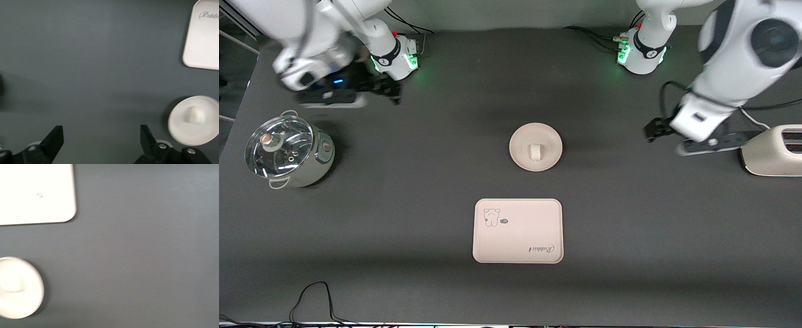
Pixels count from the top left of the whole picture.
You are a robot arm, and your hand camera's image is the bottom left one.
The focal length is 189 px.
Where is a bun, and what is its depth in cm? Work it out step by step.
Location: (11, 284)
Edges: (11, 257), (11, 318)
Span in pixels = 318 - 257 = 61 px
Real span ≈ 20.2 cm
Depth = focal length * real span / span in pixels = 189 * 20.2 / 61 = 62.6 cm
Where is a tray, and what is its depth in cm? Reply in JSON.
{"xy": [23, 191], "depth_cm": 55.1}
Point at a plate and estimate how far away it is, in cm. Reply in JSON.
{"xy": [31, 300], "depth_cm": 61.2}
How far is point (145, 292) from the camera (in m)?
0.602
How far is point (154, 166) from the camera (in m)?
0.530
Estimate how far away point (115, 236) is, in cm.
57.1
